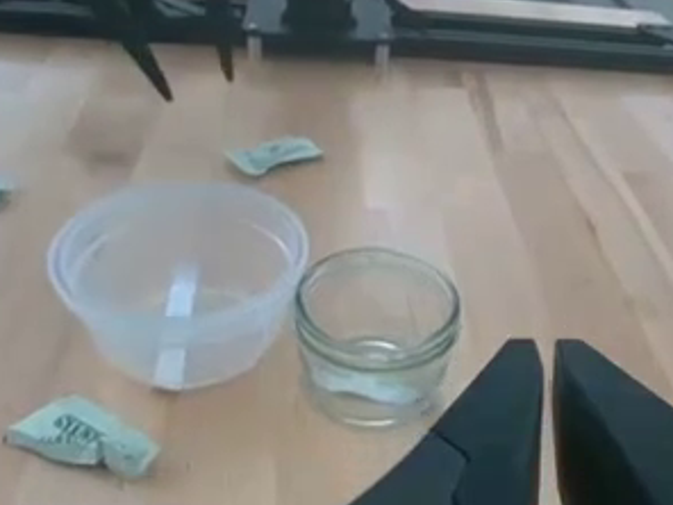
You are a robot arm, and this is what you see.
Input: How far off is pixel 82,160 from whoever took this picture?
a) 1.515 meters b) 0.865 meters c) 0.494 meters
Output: c) 0.494 meters
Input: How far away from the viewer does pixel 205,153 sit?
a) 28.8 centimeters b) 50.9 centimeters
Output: b) 50.9 centimeters
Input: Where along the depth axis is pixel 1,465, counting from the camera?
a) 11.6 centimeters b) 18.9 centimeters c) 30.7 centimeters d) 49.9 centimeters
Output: c) 30.7 centimeters
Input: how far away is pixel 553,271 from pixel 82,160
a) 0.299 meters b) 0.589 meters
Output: a) 0.299 meters
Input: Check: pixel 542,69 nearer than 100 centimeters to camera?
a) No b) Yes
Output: b) Yes
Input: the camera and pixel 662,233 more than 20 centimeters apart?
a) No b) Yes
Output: b) Yes
